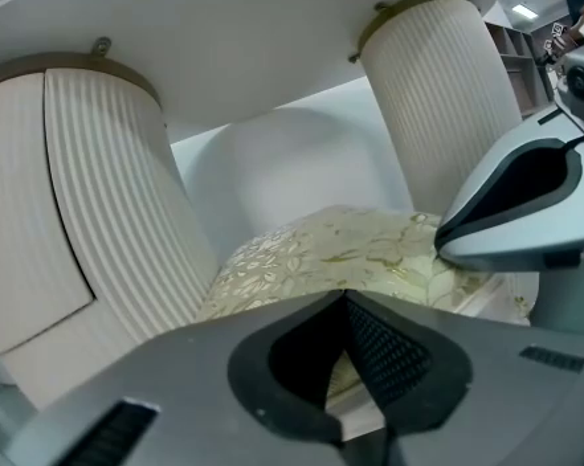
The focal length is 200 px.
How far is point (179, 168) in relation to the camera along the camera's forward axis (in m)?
0.605

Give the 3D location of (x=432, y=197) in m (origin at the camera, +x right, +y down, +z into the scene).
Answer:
(0.276, -0.062, 0.329)

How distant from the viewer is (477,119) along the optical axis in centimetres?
19.2

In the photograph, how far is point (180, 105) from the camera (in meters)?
0.359

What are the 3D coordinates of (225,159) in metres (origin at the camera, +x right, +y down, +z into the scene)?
(-0.214, -0.221, 0.606)

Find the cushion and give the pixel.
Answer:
[331,246]

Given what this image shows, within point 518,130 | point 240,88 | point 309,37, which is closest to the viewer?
point 518,130

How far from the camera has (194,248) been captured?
0.938ft

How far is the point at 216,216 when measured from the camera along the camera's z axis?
64.4 cm

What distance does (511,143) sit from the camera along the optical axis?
0.063 metres

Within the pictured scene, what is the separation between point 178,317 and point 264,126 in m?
0.562

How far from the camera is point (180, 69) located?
250 mm

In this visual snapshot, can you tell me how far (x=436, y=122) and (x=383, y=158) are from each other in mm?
401

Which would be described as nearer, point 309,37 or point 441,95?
point 441,95

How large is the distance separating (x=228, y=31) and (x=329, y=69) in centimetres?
29.4

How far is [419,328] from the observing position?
0.206 ft

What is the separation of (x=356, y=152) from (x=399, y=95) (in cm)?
35.0

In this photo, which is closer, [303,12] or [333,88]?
[303,12]
